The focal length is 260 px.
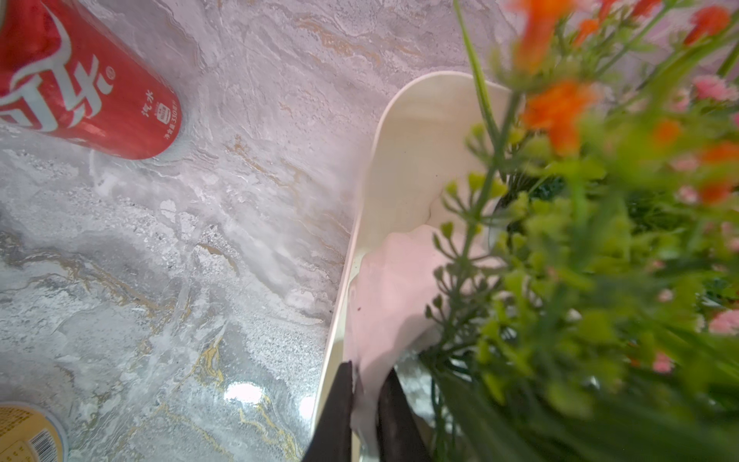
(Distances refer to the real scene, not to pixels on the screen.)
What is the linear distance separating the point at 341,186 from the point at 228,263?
110 mm

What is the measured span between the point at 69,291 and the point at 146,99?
15.3 centimetres

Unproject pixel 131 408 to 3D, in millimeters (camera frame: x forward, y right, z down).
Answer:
(203, -185, 134)

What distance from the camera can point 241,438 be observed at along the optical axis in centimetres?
21.7

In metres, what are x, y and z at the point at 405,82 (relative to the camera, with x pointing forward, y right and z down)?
(0.230, 0.035, -0.120)

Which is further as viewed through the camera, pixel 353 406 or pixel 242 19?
pixel 242 19

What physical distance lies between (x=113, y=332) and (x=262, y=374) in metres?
0.12

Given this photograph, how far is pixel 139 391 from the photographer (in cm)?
20.4

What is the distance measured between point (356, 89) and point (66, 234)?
24.6cm

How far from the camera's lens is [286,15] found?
0.699 feet

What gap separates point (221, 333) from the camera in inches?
8.36

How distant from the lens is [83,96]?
0.397 feet

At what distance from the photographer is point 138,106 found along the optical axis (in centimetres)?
15.2

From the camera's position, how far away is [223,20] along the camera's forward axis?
206 millimetres

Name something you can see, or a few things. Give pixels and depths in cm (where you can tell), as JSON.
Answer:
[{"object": "yellow-labelled container", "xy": [23, 431]}, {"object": "box wall", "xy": [404, 120]}, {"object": "red soda can", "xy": [79, 79], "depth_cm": 11.6}]

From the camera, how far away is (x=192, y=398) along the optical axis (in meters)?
0.21

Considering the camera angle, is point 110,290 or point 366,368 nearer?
point 366,368
